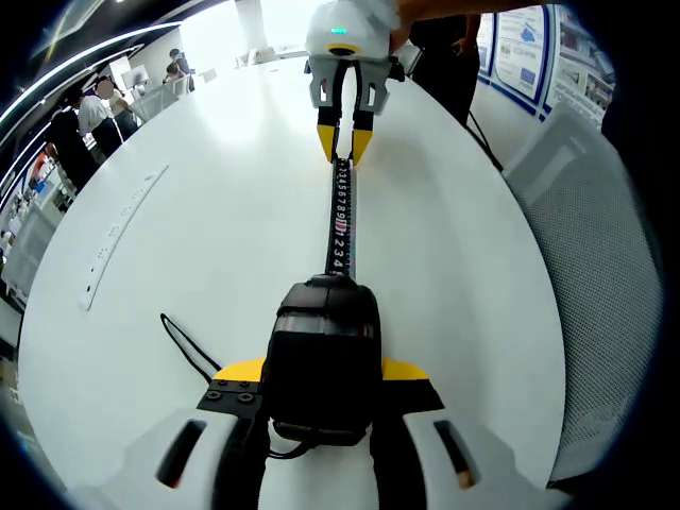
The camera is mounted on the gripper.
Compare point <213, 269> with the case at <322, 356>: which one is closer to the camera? The case at <322, 356>
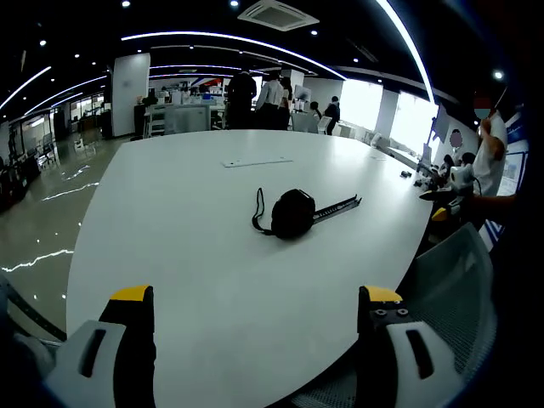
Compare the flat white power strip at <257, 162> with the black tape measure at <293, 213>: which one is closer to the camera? The black tape measure
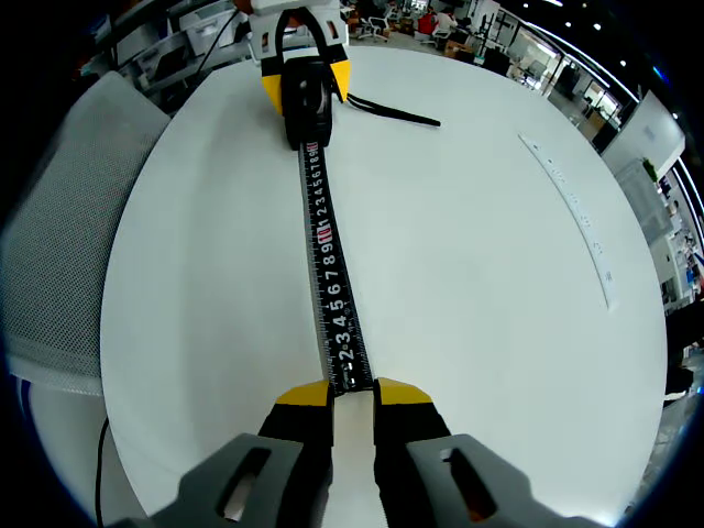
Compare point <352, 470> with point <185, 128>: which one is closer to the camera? Point <352, 470>
